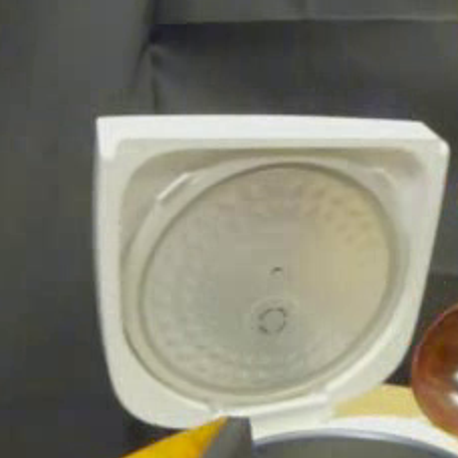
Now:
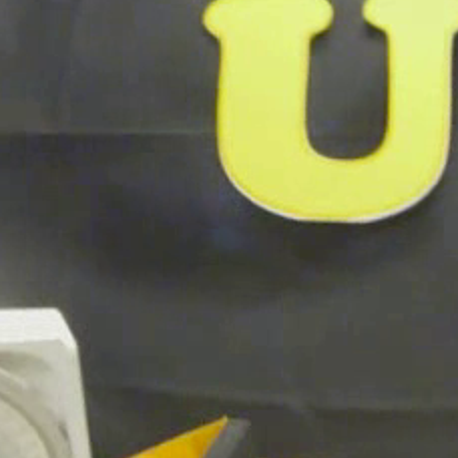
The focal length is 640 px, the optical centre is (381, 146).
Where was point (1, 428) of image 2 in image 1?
[359, 241]
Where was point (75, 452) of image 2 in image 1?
[413, 277]
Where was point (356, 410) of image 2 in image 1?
out of view
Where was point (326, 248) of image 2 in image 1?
out of view
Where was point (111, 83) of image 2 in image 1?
out of view
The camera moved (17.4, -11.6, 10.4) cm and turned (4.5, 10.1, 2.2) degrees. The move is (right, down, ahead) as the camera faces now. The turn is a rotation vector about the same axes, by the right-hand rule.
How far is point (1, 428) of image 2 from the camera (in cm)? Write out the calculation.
Same point in image 1: (359, 241)
Lens distortion: too large to triangulate
Depth by eye ≈ 35.0 cm
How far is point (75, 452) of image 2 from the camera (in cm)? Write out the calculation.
Same point in image 1: (413, 277)
Lens distortion: too large to triangulate
Depth by eye ≈ 39.3 cm
